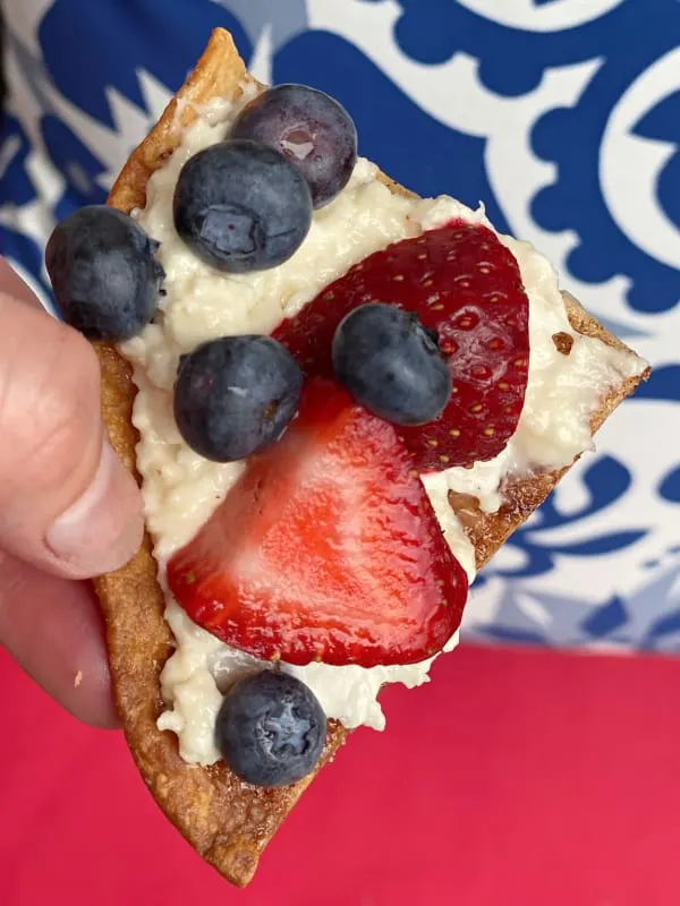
**How far away does the cream cheese spread at [262, 310] sit from the point where this was shot (centimeters)?**
16.7 centimeters

**How far away does the baked tortilla chip at [136, 587] sit from the point where this was shot (centimeters)?**
17.4 centimeters

**How far away does the blueberry at [103, 273] sit from the point where this was shot (centimeters)?**
15.4 centimeters

**How far away does the red strawberry slice at [324, 548] sit from the point where this was shot (centimeters)?**
16.5 centimeters

**How far away does the spot at [485, 444] sit from the point where this was shot (centimeters)?**
16.5 centimeters

**How far away does the spot at [439, 74] sit from the point where this was shot (centimeters)?**
22.5 centimeters

**From the camera, how far is the spot at [111, 376] (centimeters)?**
17.4 centimeters

**How far away from the viewer does the spot at [603, 92] sit (centimeters)?**
22.0 centimeters

